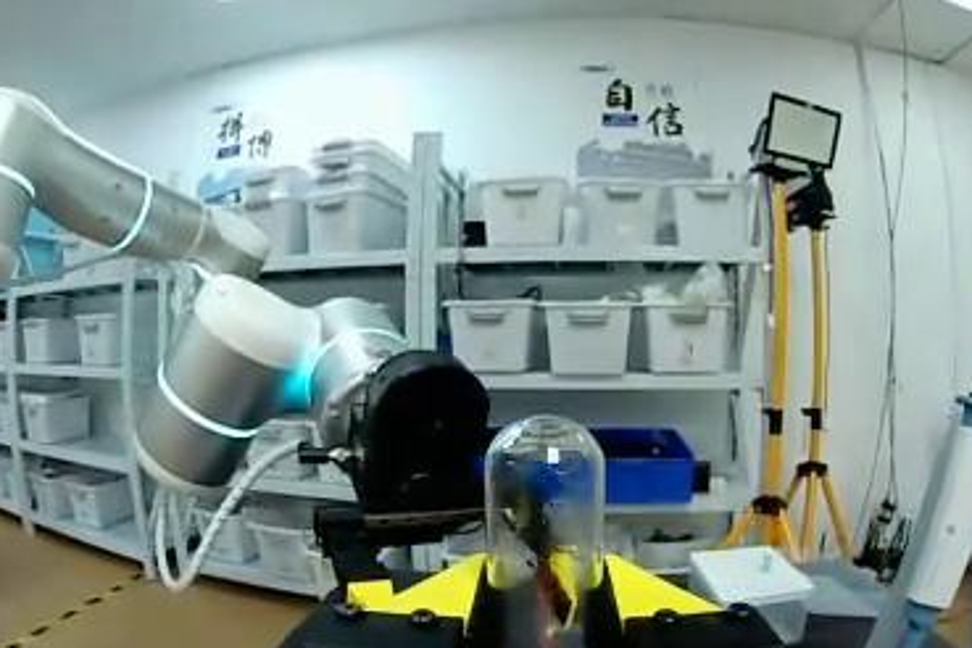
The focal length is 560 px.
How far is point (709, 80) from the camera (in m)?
2.28
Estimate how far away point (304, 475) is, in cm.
193.7
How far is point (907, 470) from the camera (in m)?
2.24
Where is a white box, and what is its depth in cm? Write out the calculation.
Pixel: (493, 330)
Edges: (454, 337), (530, 337)
Size in the image = 530 - 454 = 76 px
Physical size ~ 24.7 cm
Depth = focal length * physical size / size in the image = 560 * 24.7 / 76 = 182.0 cm
